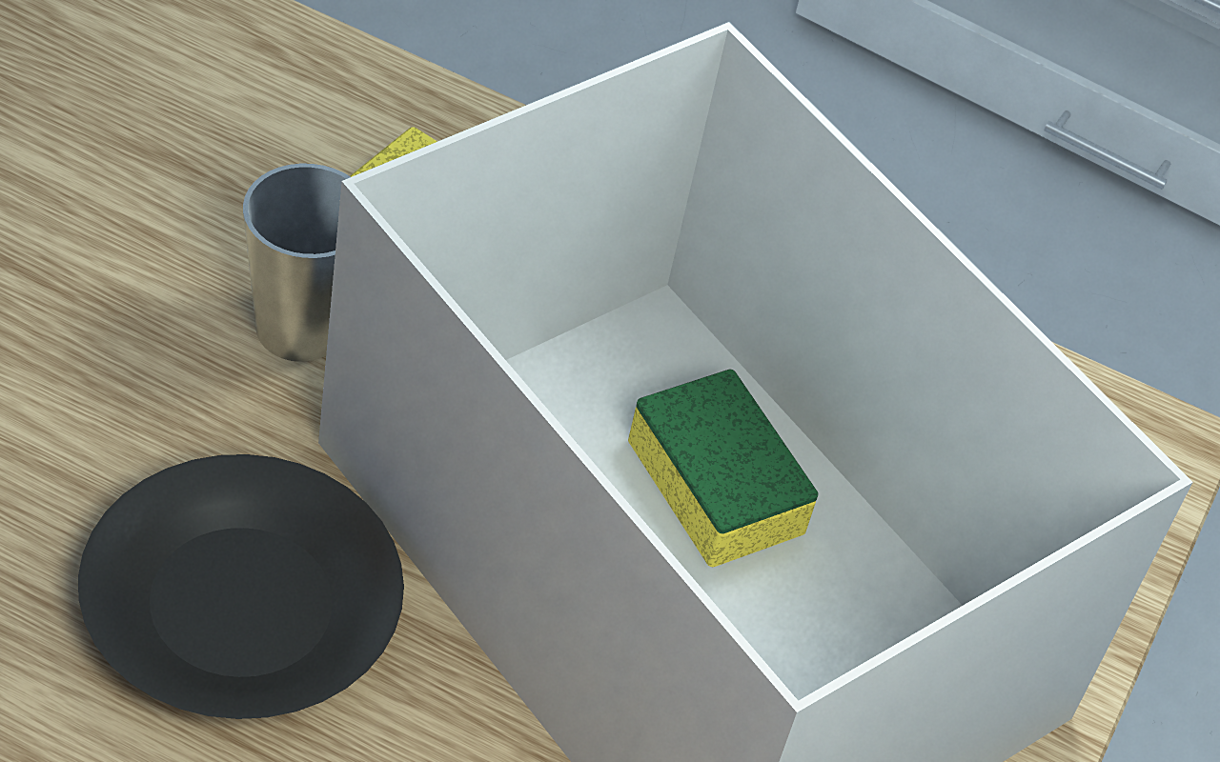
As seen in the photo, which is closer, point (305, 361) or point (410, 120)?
point (305, 361)

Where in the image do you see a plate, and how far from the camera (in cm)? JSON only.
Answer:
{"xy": [240, 586], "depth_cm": 143.5}

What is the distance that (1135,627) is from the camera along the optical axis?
151.0 centimetres

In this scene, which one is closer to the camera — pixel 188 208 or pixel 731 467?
pixel 731 467

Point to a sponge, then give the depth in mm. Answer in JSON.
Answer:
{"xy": [721, 467], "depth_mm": 1488}

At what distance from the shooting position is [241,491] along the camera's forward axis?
1465 mm

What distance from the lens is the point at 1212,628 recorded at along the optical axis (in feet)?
7.52

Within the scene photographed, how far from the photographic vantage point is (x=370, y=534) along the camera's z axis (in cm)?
145.1

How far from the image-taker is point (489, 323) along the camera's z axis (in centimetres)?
152.7

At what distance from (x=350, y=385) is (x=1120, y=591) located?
43.4 centimetres

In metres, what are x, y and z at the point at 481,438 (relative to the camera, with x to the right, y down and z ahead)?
(-0.066, 0.030, 1.329)

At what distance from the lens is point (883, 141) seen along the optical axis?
8.646 ft

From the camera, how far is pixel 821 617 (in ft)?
4.85

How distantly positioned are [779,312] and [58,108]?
0.49m

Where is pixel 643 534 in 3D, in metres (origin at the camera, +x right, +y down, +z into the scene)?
(0.016, 0.073, 1.226)

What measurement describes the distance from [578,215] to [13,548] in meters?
0.37

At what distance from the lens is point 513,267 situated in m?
1.50

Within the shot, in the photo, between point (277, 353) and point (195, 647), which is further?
point (277, 353)

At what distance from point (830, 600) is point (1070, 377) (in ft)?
0.75
